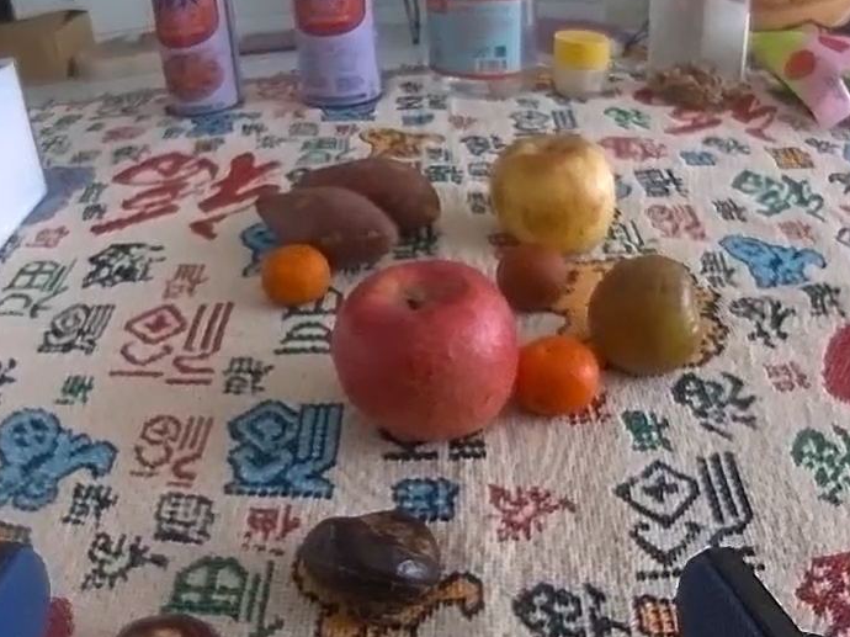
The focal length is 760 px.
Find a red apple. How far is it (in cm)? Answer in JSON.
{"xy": [426, 338], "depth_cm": 24.6}
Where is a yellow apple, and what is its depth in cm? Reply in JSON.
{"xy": [550, 182], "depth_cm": 34.6}
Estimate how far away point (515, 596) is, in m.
0.219
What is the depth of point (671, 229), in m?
0.389
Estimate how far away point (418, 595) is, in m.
0.205
